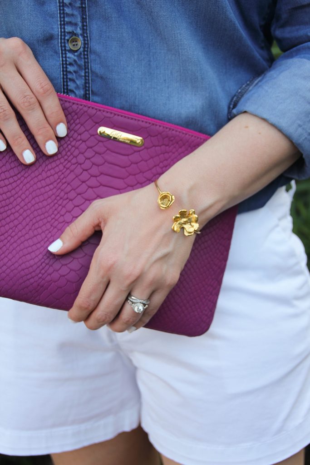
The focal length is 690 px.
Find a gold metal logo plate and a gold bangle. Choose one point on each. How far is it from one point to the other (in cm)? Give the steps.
Gold metal logo plate: at (120, 136), depth ≈ 62.6 cm
Gold bangle: at (181, 216), depth ≈ 59.6 cm
Offset across the image ≈ 9.1 cm
Depth offset = 62.6 - 59.6 = 3.0 cm
Total distance = √(offset across the image² + depth offset²) = √(9.1² + 3.0²) = 9.6 cm
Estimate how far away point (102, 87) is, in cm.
64.8
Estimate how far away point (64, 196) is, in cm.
62.9
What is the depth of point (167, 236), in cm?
59.5
